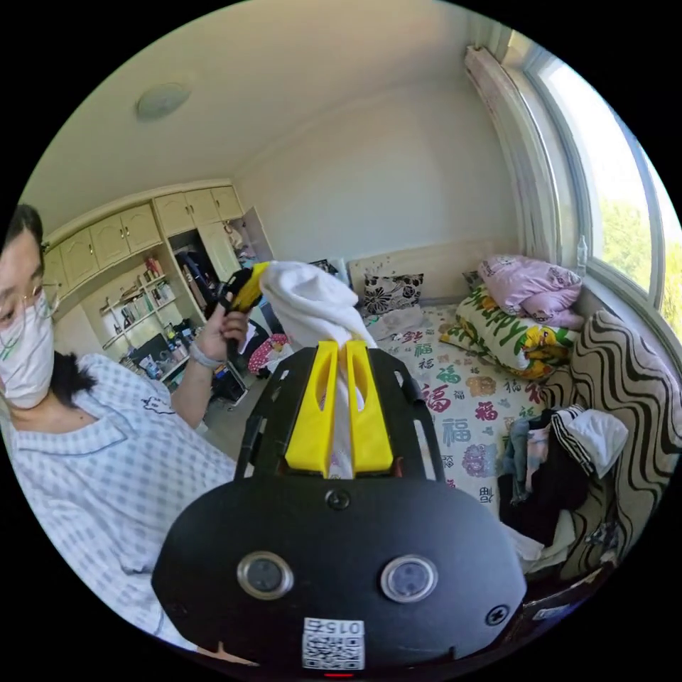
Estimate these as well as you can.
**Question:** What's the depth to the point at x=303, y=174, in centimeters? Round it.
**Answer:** roughly 174 cm

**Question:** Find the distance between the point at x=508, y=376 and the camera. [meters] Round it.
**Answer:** roughly 0.86 m

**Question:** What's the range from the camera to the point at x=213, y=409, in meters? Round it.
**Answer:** roughly 2.34 m

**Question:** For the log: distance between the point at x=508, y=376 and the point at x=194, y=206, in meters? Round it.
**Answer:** roughly 3.34 m

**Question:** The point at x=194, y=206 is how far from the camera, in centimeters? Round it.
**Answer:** roughly 165 cm

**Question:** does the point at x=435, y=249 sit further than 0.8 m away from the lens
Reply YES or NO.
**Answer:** YES

